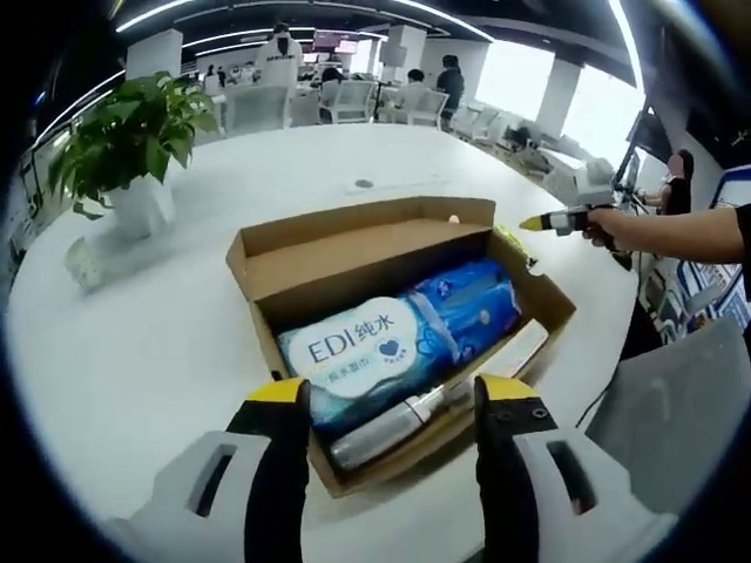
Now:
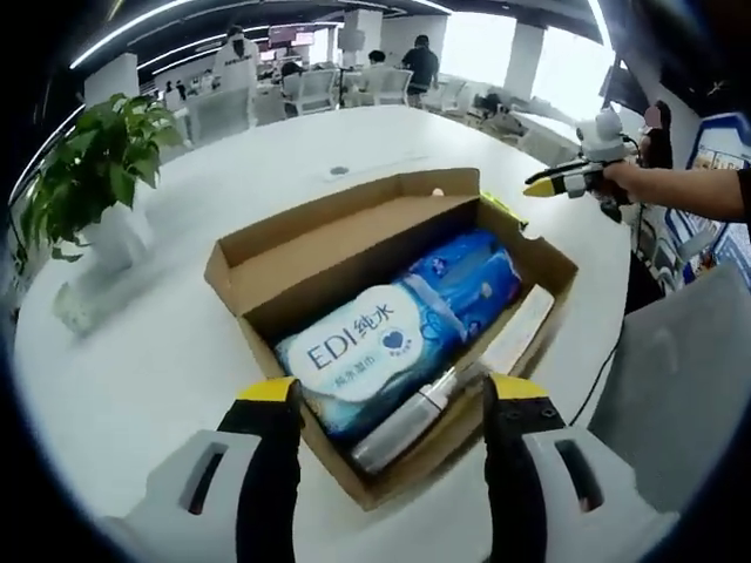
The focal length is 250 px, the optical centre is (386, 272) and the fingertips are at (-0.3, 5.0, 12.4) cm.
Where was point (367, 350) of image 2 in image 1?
[363, 352]
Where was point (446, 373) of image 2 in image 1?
[434, 389]
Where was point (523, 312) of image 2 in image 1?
[516, 342]
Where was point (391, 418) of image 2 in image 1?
[375, 421]
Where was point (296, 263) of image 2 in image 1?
[310, 263]
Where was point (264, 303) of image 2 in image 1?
[276, 293]
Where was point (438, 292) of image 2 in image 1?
[438, 312]
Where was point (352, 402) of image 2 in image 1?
[342, 398]
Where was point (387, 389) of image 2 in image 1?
[376, 392]
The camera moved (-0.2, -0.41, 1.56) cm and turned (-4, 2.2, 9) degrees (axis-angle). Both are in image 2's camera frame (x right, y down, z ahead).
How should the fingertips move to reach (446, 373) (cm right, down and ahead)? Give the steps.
In image 1: (434, 389)
Lens distortion: too large to triangulate
Depth by eye: about 20.8 cm
Right of the camera: about 5.4 cm
Down from the camera: about 9.1 cm
From the fingertips = (right, down, depth) - fingertips = (5.4, 9.1, 20.8) - (-0.3, 5.0, 12.4) = (5.7, 4.1, 8.4) cm
Between the fingers? no
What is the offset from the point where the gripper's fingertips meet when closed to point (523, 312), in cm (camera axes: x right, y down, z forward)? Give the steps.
In image 1: (516, 342)
Lens distortion: too large to triangulate
Depth by eye: about 20.5 cm
Right of the camera: about 12.7 cm
Down from the camera: about 3.7 cm
From the fingertips = (right, down, depth) - fingertips = (12.7, 3.7, 20.5) - (-0.3, 5.0, 12.4) = (13.0, -1.3, 8.1) cm
Between the fingers? no
